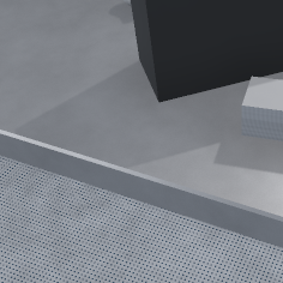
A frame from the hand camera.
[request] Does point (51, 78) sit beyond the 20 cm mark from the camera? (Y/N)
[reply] Y
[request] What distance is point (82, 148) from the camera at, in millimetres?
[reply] approximately 402 mm
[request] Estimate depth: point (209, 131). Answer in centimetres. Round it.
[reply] approximately 40 cm
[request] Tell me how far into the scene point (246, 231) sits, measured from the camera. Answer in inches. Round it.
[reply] approximately 14 in
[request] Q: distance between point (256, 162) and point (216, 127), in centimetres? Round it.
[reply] approximately 4 cm
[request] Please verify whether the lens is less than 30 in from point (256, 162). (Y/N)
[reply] Y
